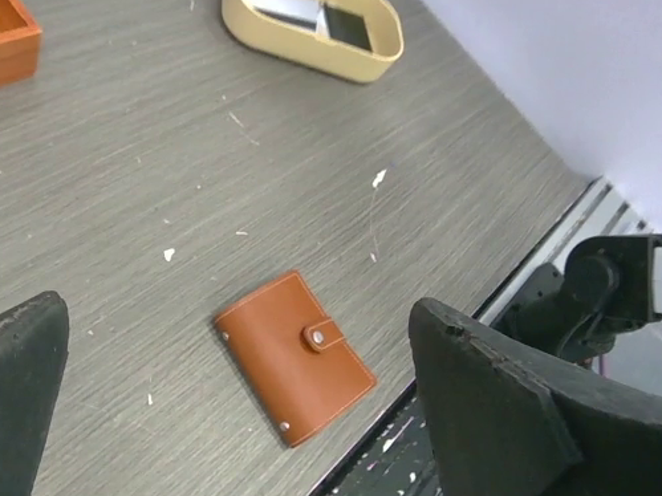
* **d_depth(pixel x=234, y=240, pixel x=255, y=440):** 6.2cm
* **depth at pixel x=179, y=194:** 43.5cm
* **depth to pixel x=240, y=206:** 46.1cm
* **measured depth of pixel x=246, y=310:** 39.6cm
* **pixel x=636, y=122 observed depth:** 71.5cm
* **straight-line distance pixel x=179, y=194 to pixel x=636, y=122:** 55.3cm
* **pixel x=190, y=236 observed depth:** 42.4cm
